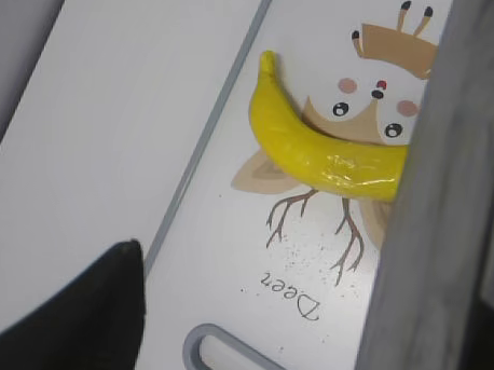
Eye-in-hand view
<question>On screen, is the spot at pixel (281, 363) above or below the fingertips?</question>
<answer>The spot at pixel (281, 363) appears below the fingertips in the image.</answer>
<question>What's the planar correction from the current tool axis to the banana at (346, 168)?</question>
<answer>Aligning the claw with the banana at (346, 168) in the gripper's own frame takes 55 millimeters right and 59 millimeters down.</answer>
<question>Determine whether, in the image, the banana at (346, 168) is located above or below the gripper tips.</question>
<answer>In the image, the banana at (346, 168) is above the gripper tips.</answer>
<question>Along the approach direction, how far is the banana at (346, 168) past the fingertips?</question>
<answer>198 millimeters forward.</answer>
